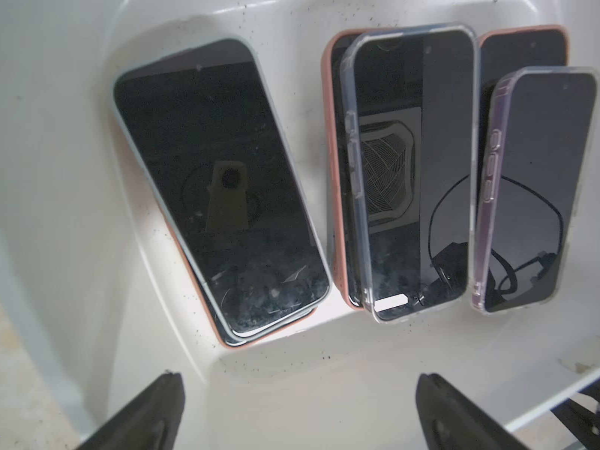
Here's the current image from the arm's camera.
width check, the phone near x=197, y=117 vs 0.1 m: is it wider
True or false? false
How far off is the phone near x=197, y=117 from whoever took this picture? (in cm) 12.2
